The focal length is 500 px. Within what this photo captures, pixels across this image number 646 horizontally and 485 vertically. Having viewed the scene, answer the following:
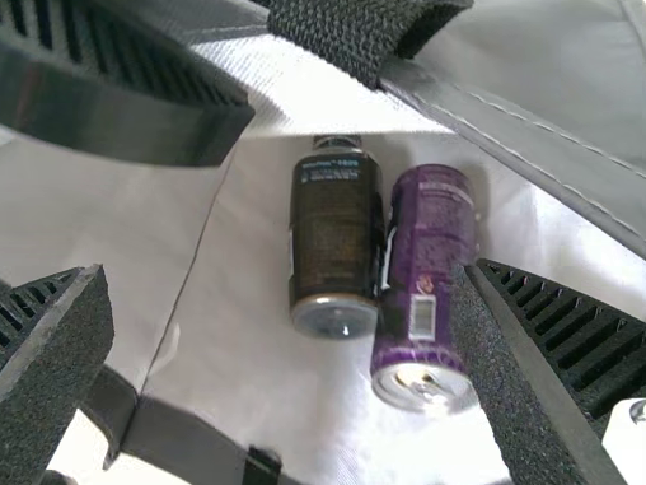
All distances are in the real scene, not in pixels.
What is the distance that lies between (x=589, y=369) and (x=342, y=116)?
0.097 metres

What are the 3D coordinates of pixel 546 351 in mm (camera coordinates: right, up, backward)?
(36, -18, -81)

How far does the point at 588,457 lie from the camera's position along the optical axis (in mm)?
62

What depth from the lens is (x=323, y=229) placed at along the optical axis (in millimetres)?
331

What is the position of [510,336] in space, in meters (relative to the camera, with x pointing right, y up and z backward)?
(0.032, -0.016, -0.085)

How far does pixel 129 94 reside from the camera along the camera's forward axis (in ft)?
0.376

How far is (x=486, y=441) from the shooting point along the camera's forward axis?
292mm

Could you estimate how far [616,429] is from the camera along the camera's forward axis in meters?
0.063

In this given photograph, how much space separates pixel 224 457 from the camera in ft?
0.857

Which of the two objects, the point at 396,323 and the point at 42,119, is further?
the point at 396,323

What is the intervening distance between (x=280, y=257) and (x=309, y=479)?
0.465 feet

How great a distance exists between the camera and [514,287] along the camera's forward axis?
0.100m

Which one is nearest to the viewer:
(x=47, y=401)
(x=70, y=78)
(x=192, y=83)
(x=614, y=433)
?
(x=614, y=433)

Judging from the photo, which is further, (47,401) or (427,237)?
(427,237)

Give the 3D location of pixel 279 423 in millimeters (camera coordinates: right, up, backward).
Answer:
(-27, -109, -301)

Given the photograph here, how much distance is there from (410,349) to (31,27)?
0.760ft

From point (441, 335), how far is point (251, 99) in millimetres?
186

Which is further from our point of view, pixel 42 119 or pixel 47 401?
pixel 42 119

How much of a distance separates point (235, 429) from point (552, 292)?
0.744 ft

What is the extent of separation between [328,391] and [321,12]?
255mm

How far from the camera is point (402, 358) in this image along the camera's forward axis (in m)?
0.280

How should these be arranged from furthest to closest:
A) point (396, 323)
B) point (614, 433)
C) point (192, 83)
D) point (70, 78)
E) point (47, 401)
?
1. point (396, 323)
2. point (192, 83)
3. point (70, 78)
4. point (47, 401)
5. point (614, 433)

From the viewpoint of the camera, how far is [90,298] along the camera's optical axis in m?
0.103
